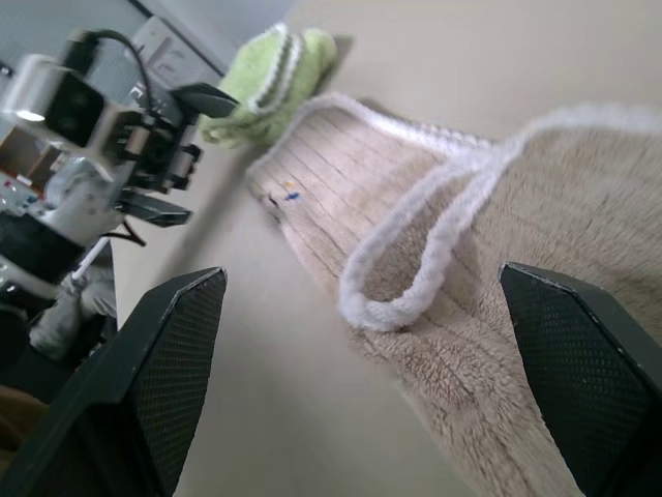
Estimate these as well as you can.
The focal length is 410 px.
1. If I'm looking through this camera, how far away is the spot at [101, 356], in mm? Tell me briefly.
61 millimetres from the camera.
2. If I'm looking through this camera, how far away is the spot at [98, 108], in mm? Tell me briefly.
287 millimetres from the camera.
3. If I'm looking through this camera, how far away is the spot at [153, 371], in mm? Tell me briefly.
62 millimetres from the camera.
